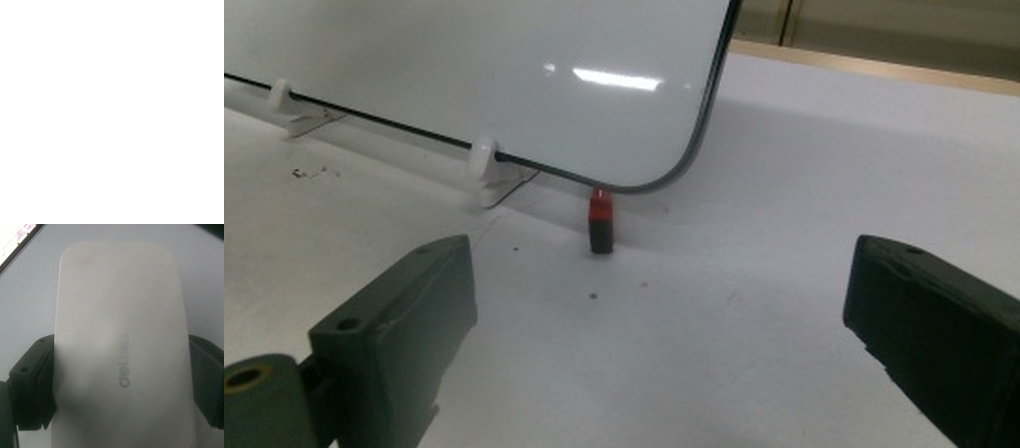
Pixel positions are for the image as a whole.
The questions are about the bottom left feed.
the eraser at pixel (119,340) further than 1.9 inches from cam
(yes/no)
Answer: yes
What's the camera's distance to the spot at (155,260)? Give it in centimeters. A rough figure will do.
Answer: 10 centimeters
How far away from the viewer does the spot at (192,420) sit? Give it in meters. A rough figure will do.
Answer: 0.09 meters
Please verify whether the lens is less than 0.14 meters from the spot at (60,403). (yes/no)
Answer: yes
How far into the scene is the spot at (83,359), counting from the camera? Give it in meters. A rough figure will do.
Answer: 0.09 meters
